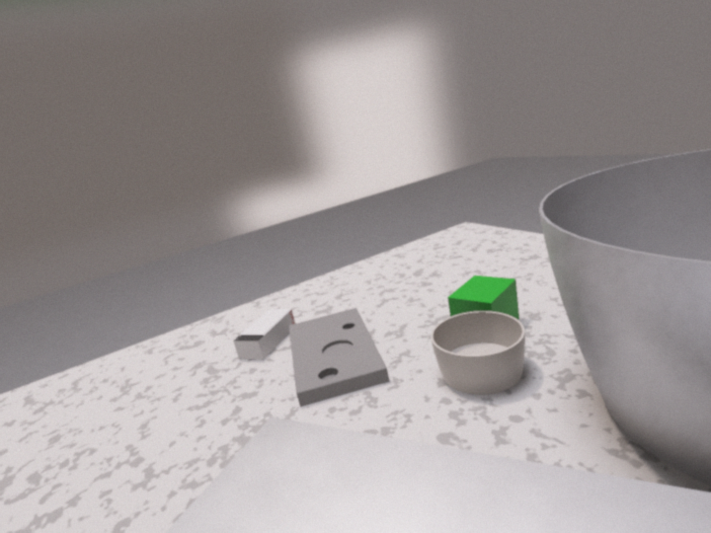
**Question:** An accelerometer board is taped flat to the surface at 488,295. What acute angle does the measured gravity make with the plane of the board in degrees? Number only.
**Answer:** 90

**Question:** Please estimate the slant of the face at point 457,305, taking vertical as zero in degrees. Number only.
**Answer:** 0

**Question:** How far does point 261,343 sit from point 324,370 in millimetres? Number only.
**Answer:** 76

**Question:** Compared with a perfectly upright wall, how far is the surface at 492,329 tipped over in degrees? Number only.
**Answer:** 6

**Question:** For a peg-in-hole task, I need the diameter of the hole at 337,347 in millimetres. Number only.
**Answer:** 25

